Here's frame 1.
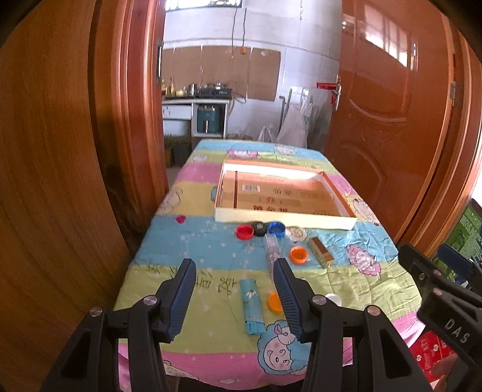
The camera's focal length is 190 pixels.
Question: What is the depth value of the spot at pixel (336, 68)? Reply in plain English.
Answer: That's 1790 mm.

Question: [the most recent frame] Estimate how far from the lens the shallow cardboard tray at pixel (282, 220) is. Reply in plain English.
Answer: It's about 355 mm away.

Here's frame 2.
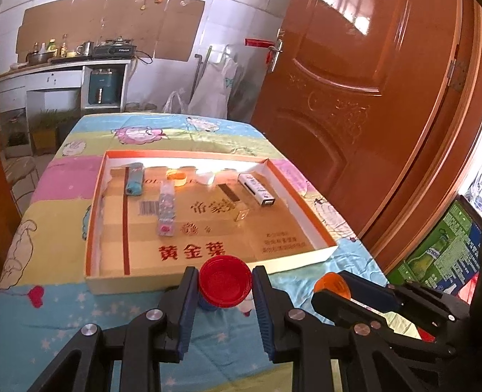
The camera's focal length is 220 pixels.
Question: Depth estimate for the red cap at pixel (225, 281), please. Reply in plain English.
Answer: Maybe 121 mm.

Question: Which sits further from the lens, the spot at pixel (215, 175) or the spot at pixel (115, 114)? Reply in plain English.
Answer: The spot at pixel (115, 114), by depth.

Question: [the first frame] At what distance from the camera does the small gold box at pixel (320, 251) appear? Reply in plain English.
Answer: Looks like 294 mm.

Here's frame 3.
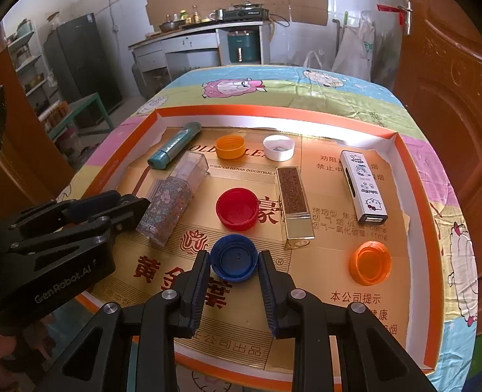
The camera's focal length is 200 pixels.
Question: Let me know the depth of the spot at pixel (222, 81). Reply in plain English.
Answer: About 357 mm from the camera.

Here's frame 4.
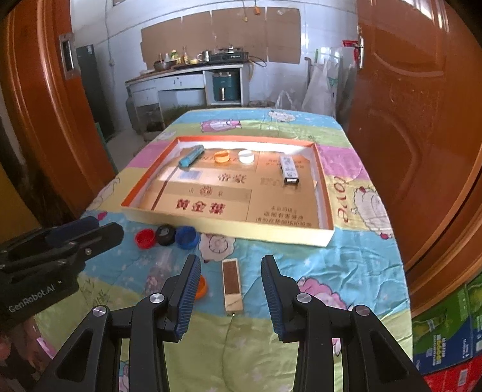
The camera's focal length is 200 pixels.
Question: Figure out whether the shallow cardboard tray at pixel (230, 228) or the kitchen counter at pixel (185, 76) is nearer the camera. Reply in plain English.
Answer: Should be the shallow cardboard tray.

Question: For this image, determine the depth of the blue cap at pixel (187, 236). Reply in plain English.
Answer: I'd say 245 mm.

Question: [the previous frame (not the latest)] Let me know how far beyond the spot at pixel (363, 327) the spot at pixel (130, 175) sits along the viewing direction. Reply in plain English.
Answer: Approximately 137 mm.

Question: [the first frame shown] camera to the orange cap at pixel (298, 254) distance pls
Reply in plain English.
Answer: I'd estimate 300 mm.

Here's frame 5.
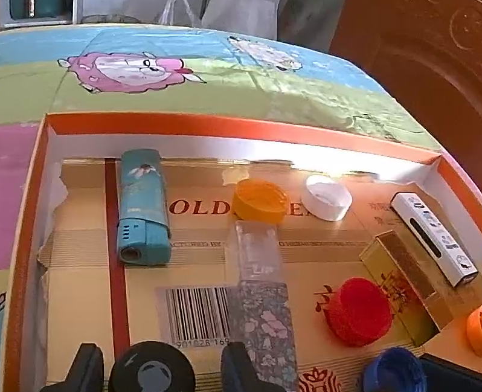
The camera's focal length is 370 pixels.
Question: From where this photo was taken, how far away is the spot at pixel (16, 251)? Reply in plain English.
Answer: About 110 mm from the camera.

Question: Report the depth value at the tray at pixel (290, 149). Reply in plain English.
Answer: Close to 243 mm.

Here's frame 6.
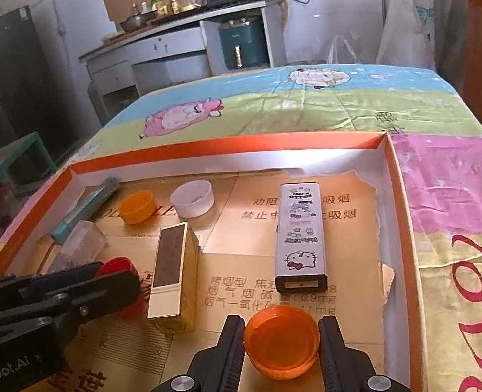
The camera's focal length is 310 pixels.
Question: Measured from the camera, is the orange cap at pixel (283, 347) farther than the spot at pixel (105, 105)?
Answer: nope

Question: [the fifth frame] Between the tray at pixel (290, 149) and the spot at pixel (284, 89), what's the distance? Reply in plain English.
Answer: About 145 mm apart.

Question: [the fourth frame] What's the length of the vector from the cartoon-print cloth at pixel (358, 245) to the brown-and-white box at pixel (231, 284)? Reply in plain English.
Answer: Around 177 mm.

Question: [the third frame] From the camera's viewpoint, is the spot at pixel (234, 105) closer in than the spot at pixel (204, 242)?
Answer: nope

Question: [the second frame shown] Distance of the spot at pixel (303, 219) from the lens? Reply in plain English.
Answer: About 337 mm.

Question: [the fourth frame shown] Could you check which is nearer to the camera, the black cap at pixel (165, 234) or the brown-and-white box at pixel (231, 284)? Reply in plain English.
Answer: That's the brown-and-white box.

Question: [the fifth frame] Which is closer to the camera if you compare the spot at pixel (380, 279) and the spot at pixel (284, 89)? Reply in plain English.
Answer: The spot at pixel (380, 279) is nearer.

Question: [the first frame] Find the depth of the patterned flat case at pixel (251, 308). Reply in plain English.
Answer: 213 mm from the camera.

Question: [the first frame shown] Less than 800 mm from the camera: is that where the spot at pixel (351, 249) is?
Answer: yep

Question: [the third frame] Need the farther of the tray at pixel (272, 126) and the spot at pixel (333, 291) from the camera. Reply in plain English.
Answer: The tray at pixel (272, 126) is further.

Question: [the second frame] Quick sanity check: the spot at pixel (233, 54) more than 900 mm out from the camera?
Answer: yep

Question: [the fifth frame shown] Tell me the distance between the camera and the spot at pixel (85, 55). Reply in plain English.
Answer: 337 mm, roughly.

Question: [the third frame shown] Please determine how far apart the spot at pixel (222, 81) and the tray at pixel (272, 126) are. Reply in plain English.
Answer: Best guess: 223 mm.

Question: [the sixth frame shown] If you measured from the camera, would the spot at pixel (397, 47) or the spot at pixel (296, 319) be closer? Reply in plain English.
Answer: The spot at pixel (296, 319) is nearer the lens.

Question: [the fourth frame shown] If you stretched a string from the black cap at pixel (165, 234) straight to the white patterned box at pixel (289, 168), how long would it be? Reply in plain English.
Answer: Around 225 mm, point to point.

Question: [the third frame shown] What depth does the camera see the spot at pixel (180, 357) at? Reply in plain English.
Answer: It's about 73 mm away.

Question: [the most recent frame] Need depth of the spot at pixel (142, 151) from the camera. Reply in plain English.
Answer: It's 255 mm away.

